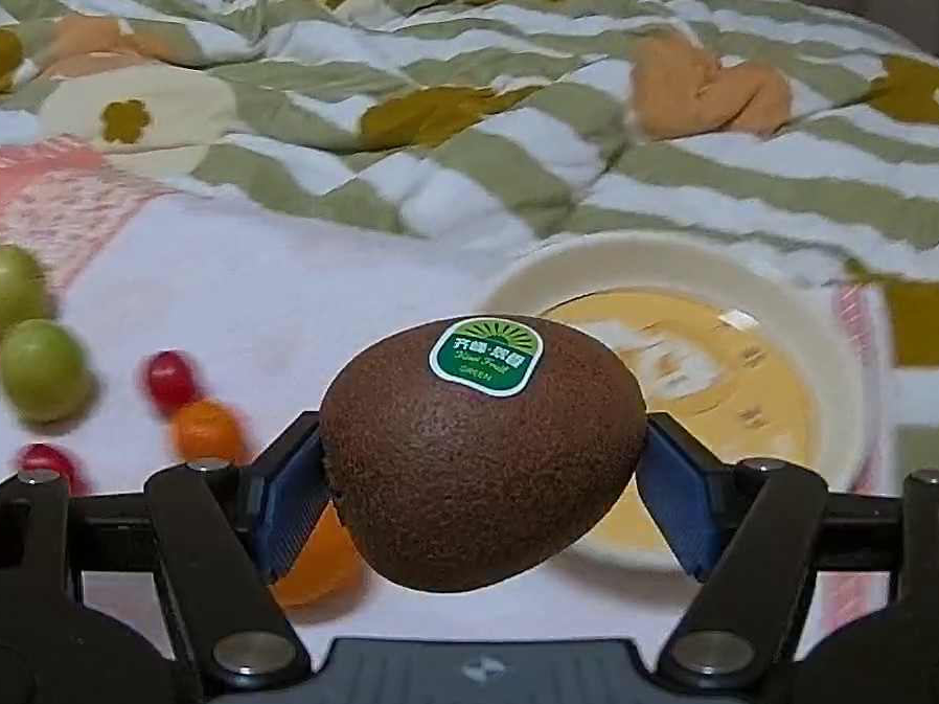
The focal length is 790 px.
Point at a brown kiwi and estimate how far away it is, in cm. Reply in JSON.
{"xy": [455, 487], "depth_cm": 11.2}
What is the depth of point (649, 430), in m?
0.13
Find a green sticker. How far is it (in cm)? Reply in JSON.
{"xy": [489, 356], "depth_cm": 12.4}
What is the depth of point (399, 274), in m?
0.45
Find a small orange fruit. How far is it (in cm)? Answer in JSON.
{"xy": [205, 427], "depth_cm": 32.7}
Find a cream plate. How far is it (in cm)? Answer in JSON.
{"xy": [751, 365], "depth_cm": 38.4}
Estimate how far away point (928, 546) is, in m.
0.07
